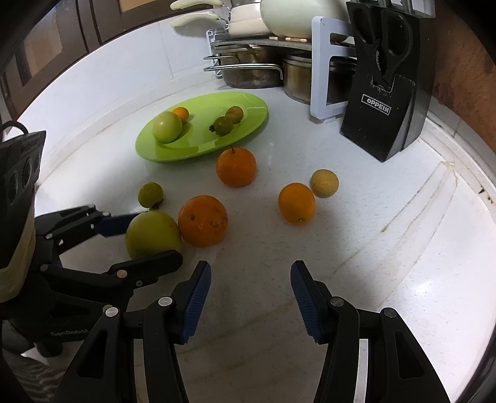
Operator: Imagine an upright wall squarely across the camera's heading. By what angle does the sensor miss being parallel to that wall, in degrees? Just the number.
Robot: 51
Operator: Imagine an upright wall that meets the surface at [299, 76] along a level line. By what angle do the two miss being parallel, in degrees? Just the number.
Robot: 4
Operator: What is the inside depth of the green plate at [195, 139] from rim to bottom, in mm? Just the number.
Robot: 16
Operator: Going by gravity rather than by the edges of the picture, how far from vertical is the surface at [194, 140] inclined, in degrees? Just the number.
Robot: 87
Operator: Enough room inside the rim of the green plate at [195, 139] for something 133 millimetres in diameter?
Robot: yes
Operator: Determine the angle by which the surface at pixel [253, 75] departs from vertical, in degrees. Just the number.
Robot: 8
